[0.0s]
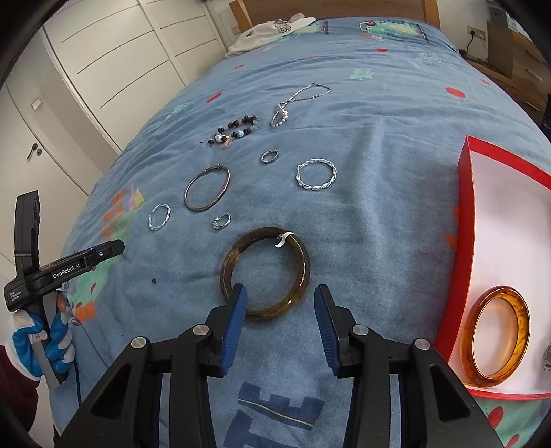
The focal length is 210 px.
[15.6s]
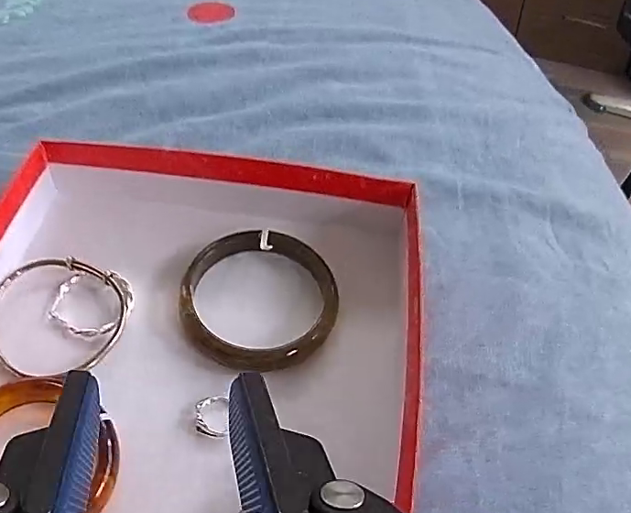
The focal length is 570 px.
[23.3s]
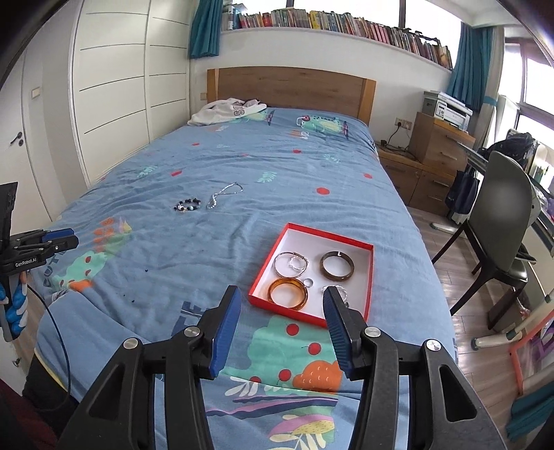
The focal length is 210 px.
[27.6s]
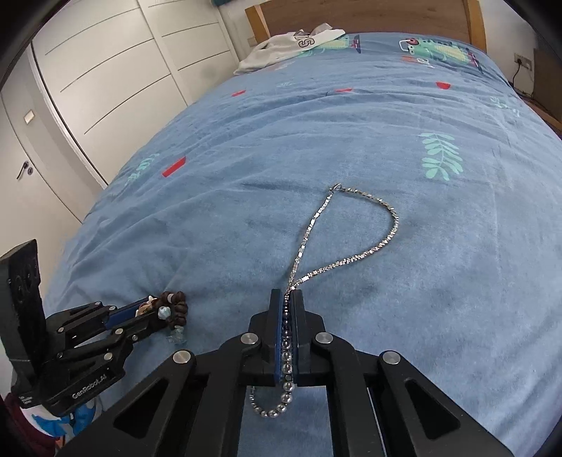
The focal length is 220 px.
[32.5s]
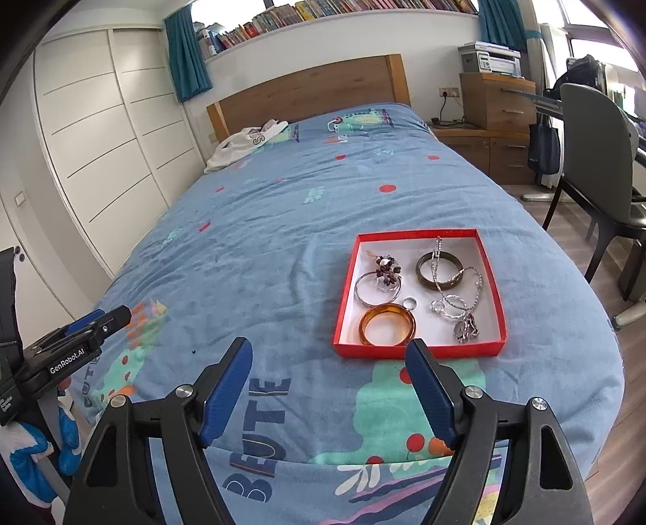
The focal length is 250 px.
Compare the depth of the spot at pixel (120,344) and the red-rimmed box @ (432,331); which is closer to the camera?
red-rimmed box @ (432,331)

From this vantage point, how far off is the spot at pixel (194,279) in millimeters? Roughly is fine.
497

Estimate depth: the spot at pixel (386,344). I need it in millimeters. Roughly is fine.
296

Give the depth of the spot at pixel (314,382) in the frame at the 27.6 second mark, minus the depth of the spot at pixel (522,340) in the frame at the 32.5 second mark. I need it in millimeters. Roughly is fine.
-161

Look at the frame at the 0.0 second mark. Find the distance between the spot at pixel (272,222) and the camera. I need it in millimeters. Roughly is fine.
183

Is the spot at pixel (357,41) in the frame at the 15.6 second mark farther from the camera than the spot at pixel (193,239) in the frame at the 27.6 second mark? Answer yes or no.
yes

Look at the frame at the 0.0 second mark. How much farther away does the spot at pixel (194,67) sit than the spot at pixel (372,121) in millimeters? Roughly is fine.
941

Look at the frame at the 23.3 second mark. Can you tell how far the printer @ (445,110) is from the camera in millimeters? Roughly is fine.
1130

